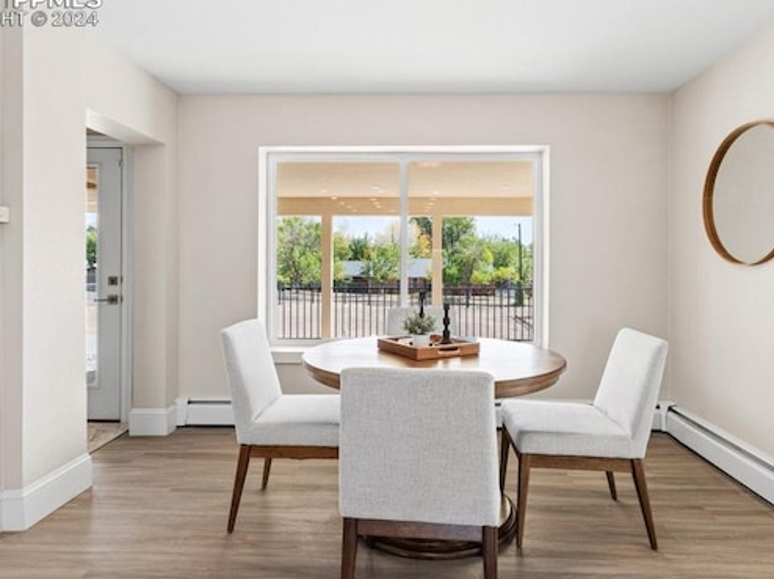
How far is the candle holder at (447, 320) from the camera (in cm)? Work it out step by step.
Opposite edges: (446, 302), (446, 344)
Real size ≈ 20.2 cm
Size in pixels = 344 - 302 = 42 px
Focal length ≈ 600 px
Depth = focal length × real size / size in pixels = 600 × 20.2 / 42 = 288.6 cm
